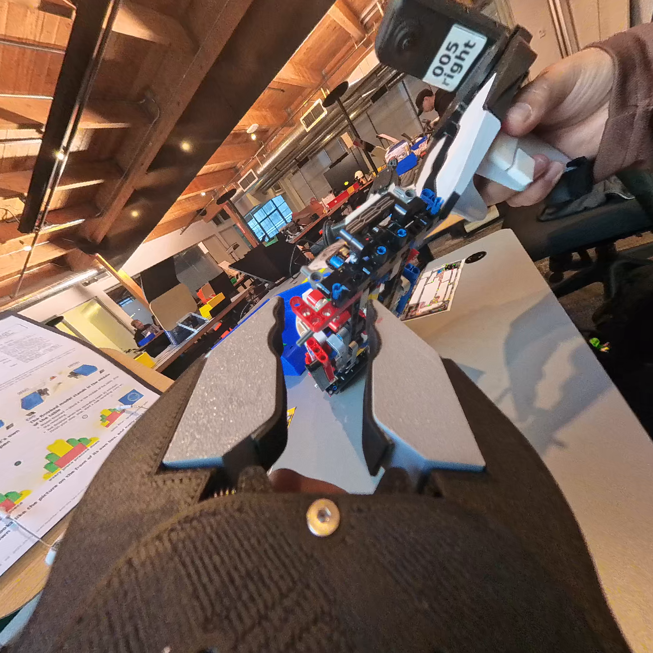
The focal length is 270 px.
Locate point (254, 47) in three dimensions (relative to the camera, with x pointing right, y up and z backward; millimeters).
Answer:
(-870, 3380, -3314)

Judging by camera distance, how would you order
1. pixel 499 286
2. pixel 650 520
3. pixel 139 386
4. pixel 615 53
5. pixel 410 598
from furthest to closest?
1. pixel 139 386
2. pixel 499 286
3. pixel 615 53
4. pixel 650 520
5. pixel 410 598

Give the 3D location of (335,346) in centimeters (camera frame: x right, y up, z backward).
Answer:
(0.5, -1.1, -15.4)

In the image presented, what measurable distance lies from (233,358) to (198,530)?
51mm

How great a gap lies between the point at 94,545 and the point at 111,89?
5.243 m

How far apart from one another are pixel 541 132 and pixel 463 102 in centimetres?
6.9

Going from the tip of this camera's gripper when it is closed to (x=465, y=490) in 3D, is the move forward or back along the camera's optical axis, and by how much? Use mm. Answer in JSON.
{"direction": "back", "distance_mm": 95}

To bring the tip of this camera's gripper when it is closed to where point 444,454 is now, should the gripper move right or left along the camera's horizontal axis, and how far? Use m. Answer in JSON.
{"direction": "right", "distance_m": 0.028}

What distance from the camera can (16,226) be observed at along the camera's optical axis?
437.2 centimetres

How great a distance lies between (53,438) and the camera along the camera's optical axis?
407 millimetres

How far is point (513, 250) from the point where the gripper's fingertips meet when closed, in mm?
401

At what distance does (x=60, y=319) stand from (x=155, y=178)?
2.821 meters

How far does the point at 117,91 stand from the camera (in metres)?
3.528

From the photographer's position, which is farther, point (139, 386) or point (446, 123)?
point (139, 386)

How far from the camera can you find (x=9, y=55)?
8.059 ft

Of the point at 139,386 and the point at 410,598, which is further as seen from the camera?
the point at 139,386

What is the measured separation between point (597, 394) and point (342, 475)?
214 millimetres

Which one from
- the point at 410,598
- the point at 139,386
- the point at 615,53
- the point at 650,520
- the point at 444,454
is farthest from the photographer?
the point at 139,386

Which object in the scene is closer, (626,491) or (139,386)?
(626,491)

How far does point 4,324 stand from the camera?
0.548 metres

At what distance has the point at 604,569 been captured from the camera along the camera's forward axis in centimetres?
13.2

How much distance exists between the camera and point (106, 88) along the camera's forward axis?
11.056ft

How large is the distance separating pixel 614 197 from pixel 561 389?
0.905 m

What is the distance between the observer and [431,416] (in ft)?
0.239

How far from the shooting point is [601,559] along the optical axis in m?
0.134

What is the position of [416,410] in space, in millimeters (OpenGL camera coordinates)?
(24, -23, -75)

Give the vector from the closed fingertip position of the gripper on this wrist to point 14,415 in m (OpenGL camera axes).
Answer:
(-0.467, -0.148, -0.257)
